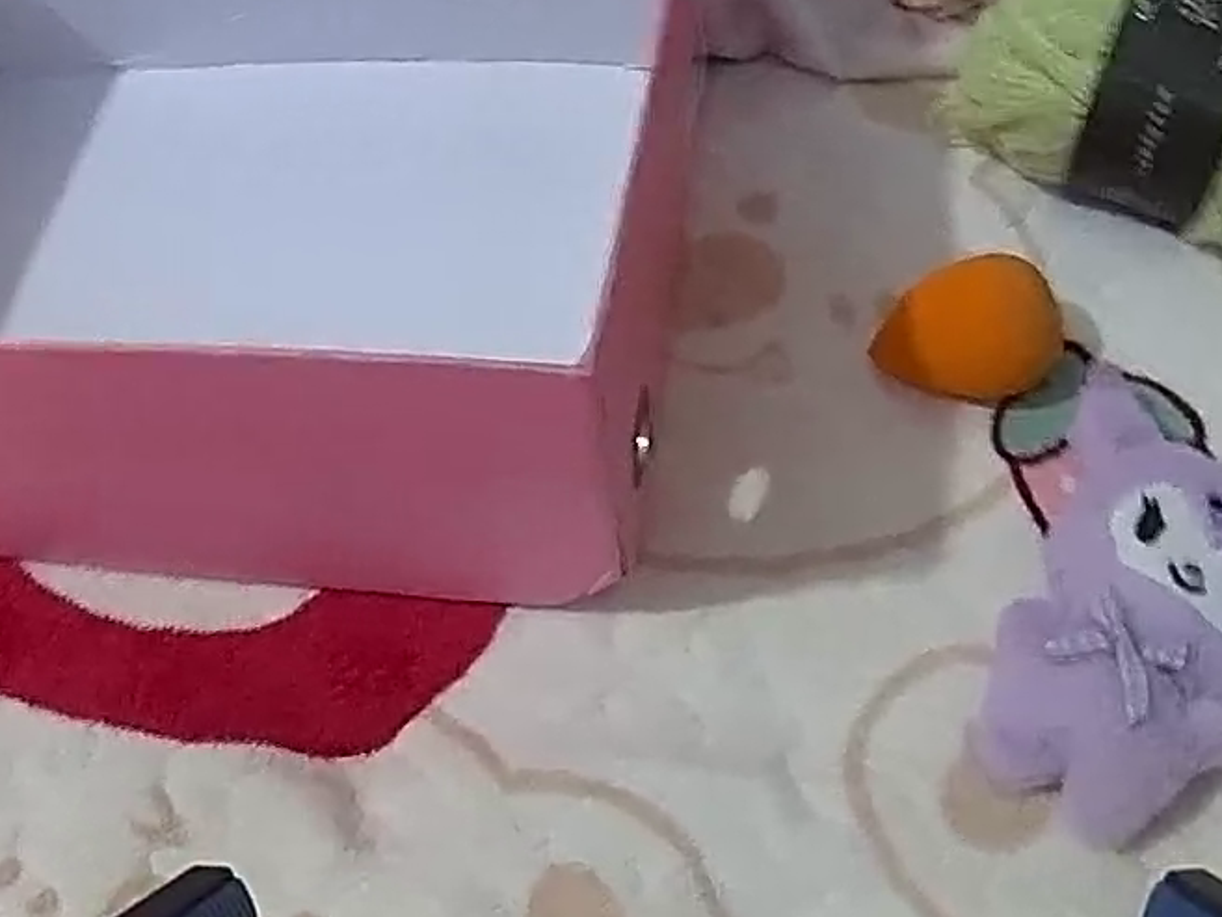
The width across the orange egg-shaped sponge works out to 51 mm.
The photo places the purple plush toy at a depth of 319 mm.
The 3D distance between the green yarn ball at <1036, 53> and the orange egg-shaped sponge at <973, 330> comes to 89 mm.
